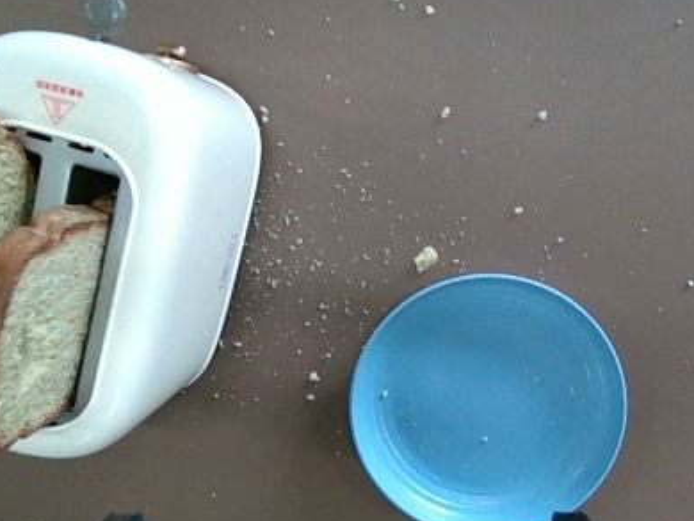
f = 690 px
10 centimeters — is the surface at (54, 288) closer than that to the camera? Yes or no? No.
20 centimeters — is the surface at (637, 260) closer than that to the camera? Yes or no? No.
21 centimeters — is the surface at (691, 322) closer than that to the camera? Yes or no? No.
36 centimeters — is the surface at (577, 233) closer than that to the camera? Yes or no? No.
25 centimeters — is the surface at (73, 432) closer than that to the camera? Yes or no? No.
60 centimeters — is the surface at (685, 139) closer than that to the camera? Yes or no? Yes.
